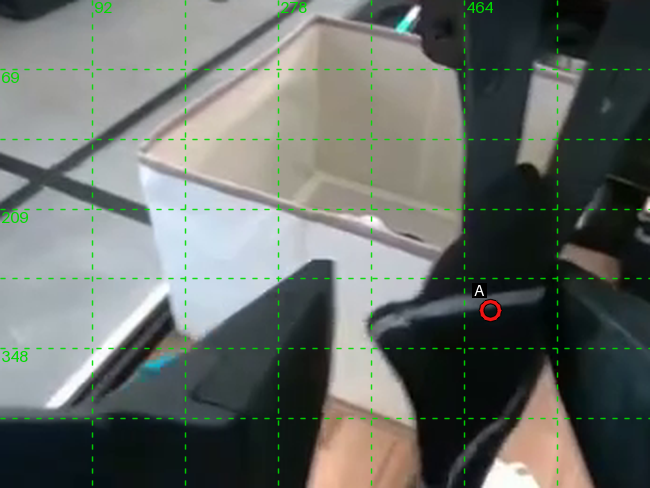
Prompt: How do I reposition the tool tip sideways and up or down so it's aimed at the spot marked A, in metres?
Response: 0.007m right, then 0.000m down

